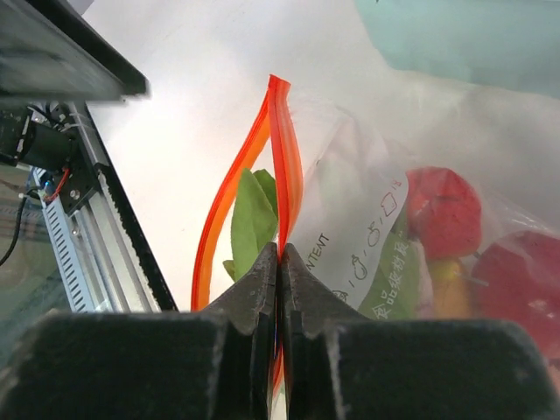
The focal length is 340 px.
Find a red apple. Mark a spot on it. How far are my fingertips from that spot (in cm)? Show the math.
Where the fingertips would meet: at (278, 248), depth ≈ 14.9 cm
Red apple: at (444, 210), depth ≈ 27.8 cm
Forward = object depth − fingertip depth = 27.8 − 14.9 = 12.9 cm
Right of the fingertips ≈ 13.4 cm
Down from the fingertips ≈ -1.6 cm
Straight-line distance = √(forward² + right² + down²) = √(12.9² + 13.4² + (-1.6)²) = 18.7 cm
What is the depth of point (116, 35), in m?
0.548
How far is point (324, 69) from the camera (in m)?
0.368
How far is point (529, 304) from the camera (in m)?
0.241
